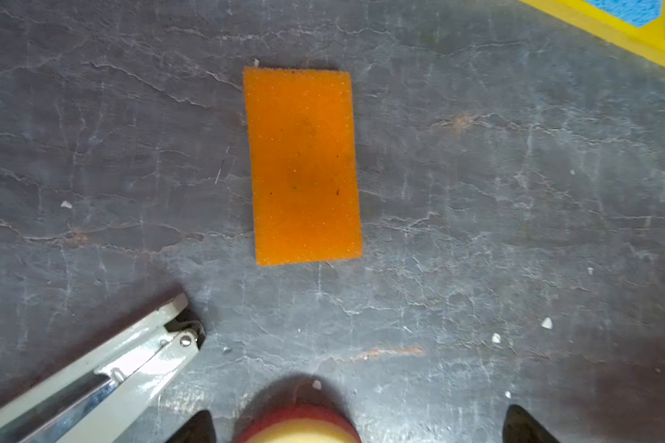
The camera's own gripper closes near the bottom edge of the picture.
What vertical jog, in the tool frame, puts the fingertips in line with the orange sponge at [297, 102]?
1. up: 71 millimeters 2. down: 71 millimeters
1. up: 71 millimeters

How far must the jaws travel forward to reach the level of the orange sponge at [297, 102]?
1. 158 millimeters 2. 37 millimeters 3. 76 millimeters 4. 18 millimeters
1. 158 millimeters

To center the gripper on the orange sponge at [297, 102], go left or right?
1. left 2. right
1. left

